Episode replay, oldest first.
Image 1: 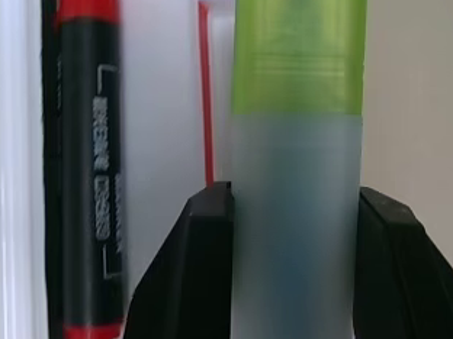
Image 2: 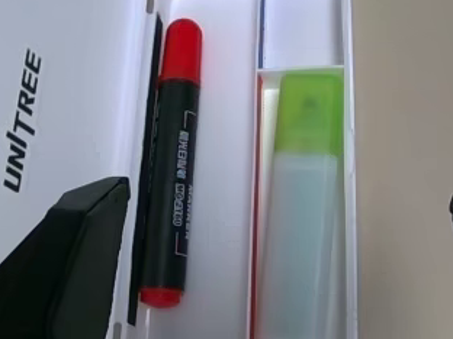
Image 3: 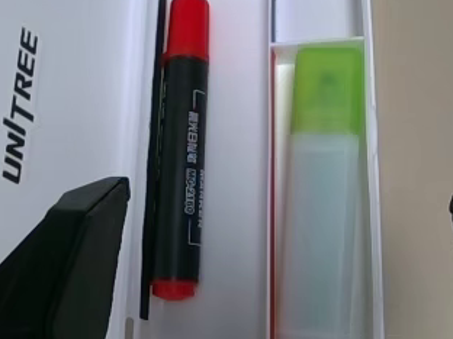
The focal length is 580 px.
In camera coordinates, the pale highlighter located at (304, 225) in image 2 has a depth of 221mm.
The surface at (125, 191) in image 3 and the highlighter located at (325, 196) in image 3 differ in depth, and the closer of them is the surface at (125, 191) in image 3.
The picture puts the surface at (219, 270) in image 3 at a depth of 211mm.
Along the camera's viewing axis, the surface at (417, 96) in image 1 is 162mm out.
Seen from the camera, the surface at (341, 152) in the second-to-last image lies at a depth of 227mm.
